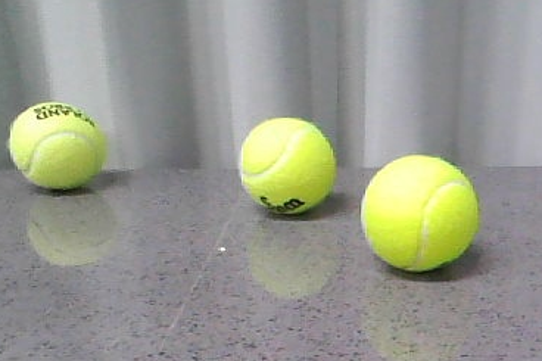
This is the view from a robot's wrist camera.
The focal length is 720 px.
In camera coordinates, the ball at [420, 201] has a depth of 0.39 metres.
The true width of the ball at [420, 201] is 0.07 metres.
